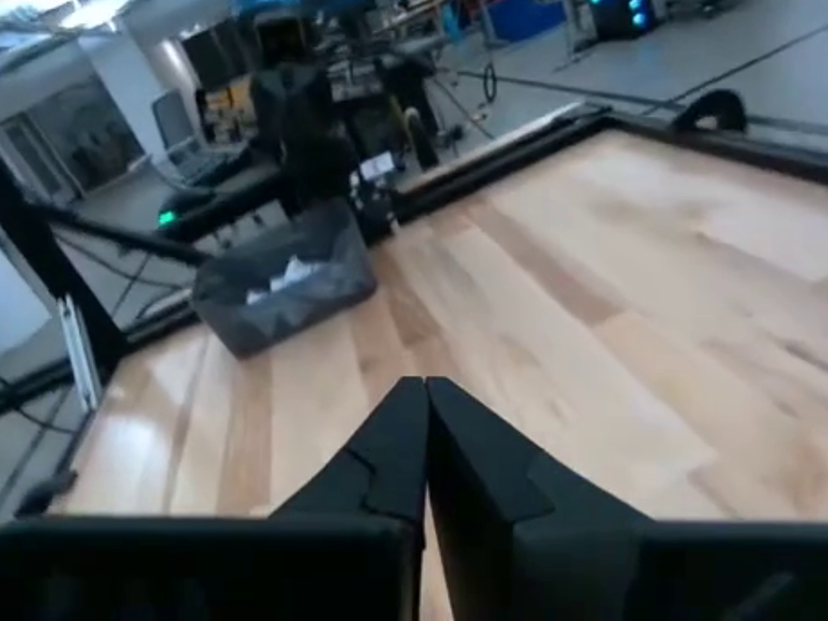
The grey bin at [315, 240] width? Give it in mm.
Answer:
about 187 mm
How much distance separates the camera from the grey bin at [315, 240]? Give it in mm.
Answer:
about 729 mm
